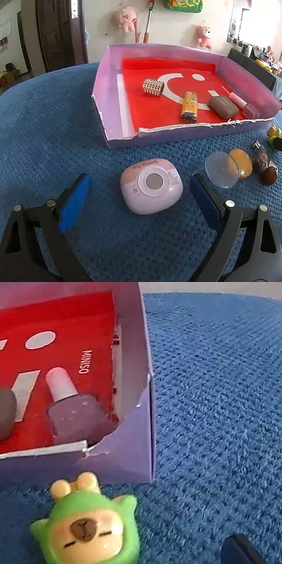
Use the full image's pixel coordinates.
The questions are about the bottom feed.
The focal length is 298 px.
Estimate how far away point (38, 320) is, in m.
0.301
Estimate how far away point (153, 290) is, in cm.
108.0
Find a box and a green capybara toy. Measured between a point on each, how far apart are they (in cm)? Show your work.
Box: pixel (136, 449), depth ≈ 13.6 cm
Green capybara toy: pixel (90, 542), depth ≈ 10.7 cm
Gap across the image ≈ 4.0 cm
Depth gap = 13.6 − 10.7 = 2.9 cm
Distance = √(gap across the image² + depth gap²) = √(4.0² + 2.9²) = 4.9 cm
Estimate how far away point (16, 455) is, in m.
0.131
